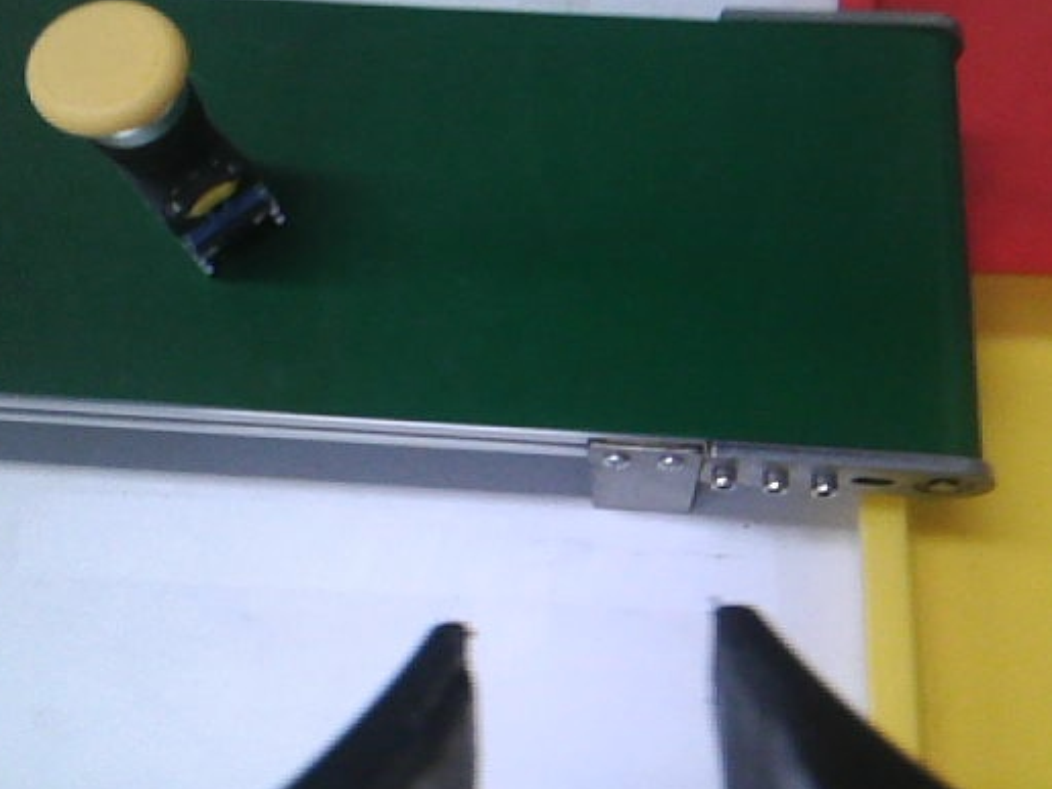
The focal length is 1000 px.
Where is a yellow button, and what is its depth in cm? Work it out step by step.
Location: (111, 62)
Endpoints: (27, 68), (186, 68)
Span in the image = 186 - 27 = 159 px
Actual span ≈ 3.6 cm
Depth = focal length × actual span / span in the image = 1000 × 3.6 / 159 = 22.6 cm
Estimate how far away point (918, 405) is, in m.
0.279
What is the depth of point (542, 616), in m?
0.336
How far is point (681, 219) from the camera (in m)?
0.302
